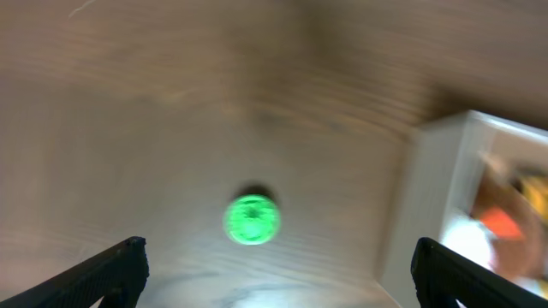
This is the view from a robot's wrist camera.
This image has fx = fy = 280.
| left or right the round green toy near (252, 216) | left |
| measured depth of the round green toy near (252, 216) | 29.3cm |
